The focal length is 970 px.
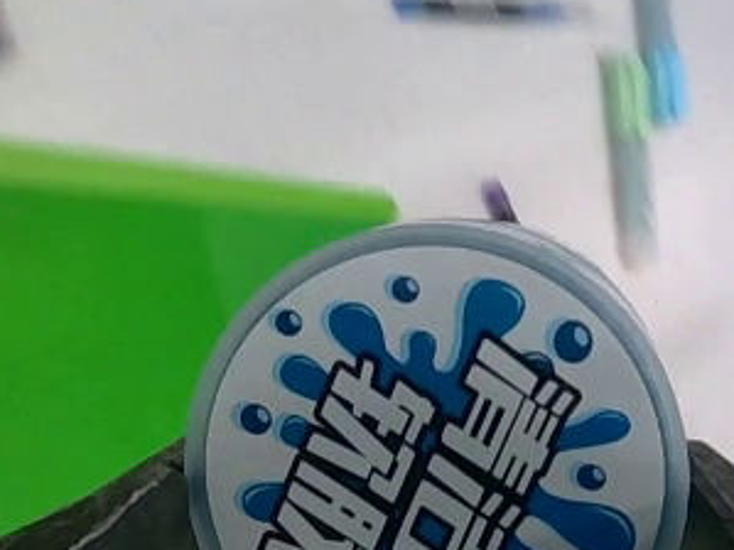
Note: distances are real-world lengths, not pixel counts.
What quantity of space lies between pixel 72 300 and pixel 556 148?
0.913 ft

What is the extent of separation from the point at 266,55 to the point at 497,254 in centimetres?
30.4

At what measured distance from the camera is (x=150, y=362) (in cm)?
36.1

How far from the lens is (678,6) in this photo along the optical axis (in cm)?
59.9

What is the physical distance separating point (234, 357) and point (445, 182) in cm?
35.0

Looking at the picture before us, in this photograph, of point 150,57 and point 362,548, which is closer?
point 362,548

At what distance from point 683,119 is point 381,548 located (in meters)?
0.536

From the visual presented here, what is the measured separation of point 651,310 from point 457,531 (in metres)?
0.482

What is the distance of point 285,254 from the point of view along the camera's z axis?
0.403m

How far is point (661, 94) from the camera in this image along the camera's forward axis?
56.3 cm

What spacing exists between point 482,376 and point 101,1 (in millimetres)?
285

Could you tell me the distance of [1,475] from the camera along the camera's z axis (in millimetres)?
324

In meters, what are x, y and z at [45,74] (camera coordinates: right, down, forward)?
(-0.107, -0.067, 0.345)

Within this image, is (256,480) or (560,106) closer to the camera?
(256,480)

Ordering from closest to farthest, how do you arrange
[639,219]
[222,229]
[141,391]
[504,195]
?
[141,391] < [222,229] < [504,195] < [639,219]

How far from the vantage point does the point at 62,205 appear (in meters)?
0.345

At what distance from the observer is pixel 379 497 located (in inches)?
4.76

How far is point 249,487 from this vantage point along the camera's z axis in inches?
4.90

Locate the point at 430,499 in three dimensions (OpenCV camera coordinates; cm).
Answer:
(0.8, 2.8, 12.0)

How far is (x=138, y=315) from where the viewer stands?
36.0 centimetres

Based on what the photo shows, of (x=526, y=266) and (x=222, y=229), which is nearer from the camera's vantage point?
(x=526, y=266)

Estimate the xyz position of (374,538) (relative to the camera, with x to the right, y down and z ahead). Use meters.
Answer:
(0.001, 0.034, 0.121)

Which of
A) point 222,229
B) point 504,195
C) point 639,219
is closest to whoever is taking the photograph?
point 222,229
